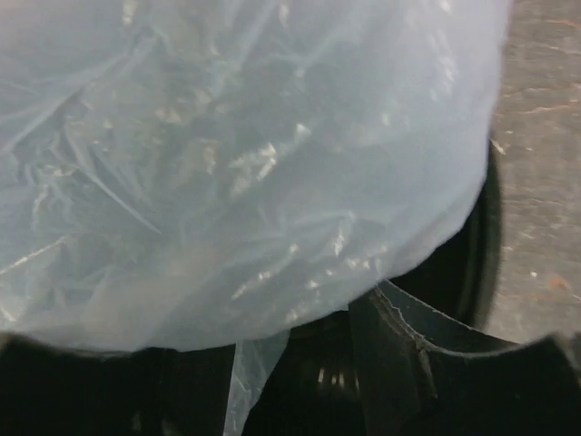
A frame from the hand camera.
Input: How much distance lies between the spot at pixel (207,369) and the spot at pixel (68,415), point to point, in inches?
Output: 2.0 inches
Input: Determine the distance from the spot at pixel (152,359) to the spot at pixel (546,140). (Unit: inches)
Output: 17.1 inches
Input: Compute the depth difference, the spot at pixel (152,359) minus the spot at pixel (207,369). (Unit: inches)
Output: -1.3 inches
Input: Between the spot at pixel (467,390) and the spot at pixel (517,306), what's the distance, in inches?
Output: 14.9 inches
